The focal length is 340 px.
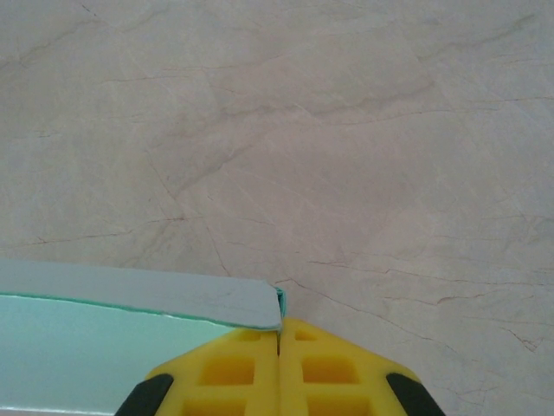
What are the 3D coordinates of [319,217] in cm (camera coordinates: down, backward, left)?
(0.6, -22.3, -3.1)

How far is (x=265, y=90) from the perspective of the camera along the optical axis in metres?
0.249

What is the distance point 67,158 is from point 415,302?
256mm

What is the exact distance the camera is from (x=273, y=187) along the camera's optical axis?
0.231 m

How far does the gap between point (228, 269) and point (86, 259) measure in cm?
9.6

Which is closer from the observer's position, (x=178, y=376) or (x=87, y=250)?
(x=178, y=376)

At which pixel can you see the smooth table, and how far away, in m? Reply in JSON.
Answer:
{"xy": [346, 130], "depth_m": 0.238}

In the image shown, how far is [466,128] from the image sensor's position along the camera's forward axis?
233mm

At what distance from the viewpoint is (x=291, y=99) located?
0.246 meters

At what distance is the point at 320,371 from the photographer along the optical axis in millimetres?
72

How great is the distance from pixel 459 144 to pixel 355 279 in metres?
0.118

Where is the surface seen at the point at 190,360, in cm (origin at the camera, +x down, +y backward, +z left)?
(3.1, -7.0, 1.7)

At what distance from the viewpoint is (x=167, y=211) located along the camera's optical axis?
0.231 m

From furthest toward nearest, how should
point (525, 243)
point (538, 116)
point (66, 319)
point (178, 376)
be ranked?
point (538, 116), point (525, 243), point (66, 319), point (178, 376)

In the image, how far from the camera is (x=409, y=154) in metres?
0.231

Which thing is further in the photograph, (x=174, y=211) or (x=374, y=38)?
(x=374, y=38)

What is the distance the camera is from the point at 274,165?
0.234 m

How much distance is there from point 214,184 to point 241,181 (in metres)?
0.019
